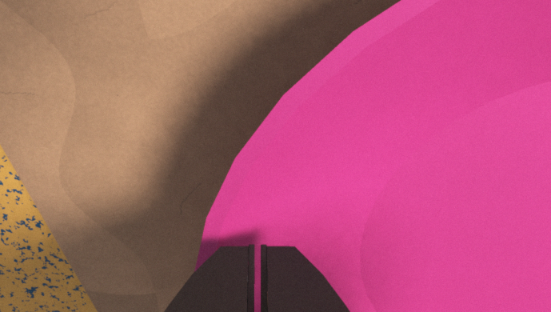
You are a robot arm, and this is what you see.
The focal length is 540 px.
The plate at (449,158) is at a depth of 4 inches.
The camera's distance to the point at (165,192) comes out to 5 inches.
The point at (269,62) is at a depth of 4 inches.
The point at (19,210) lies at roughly 5 inches from the camera.
